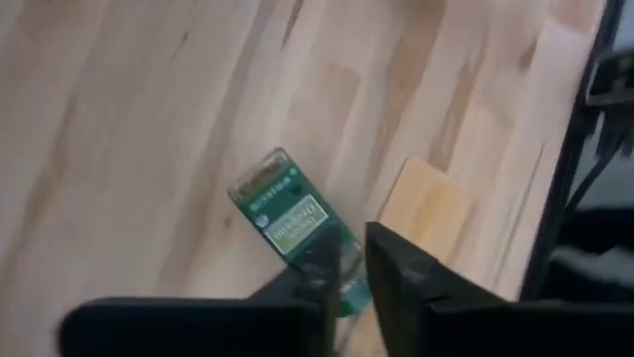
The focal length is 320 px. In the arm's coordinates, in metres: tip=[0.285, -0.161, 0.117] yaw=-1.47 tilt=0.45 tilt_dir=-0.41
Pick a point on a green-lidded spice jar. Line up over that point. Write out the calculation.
Green-lidded spice jar: pixel (288, 210)
Going straight down, the gripper lands at: (306, 220)
Error right in the picture ≈ -0.009 m
Error up in the picture ≈ 0.006 m
Picture right, in the arm's axes = (cos(yaw), sin(yaw)) = (cos(-1.47), sin(-1.47)) = (0.101, -0.995)
Picture up, in the arm's axes = (-sin(yaw), cos(yaw)) = (0.995, 0.101)
Move = error right * picture right + error up * picture up = -0.009 * (0.101, -0.995) + 0.006 * (0.995, 0.101) = (0.005, 0.010) m
Goal = tip + move = (0.285, -0.161) + (0.005, 0.010) = (0.290, -0.151) m
Length of the move = sqrt(0.005^2 + 0.010^2) = 0.011 m
Lined up before moving (within 0.02 m)? 0.011 < 0.02, so yes
